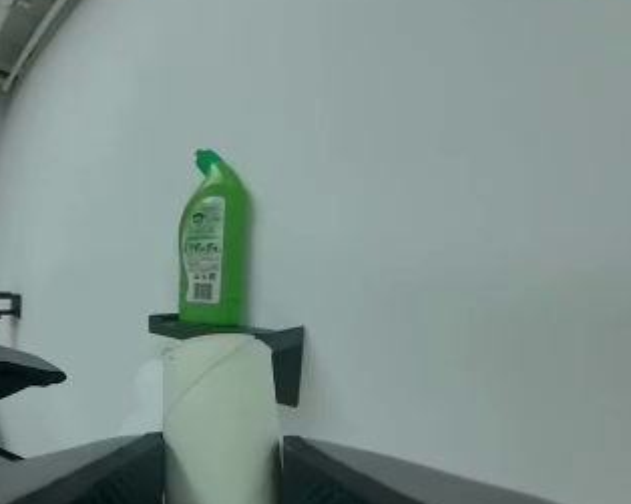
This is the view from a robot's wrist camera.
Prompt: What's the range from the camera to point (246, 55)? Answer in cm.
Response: 43.1 cm.

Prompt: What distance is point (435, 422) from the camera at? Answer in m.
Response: 0.269 m.

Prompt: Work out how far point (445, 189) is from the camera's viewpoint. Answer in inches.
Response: 11.8 in.

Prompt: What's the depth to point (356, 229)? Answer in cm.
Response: 33.0 cm.

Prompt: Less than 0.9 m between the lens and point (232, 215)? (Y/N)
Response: Y.

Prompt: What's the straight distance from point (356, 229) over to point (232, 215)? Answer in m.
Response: 0.149 m.

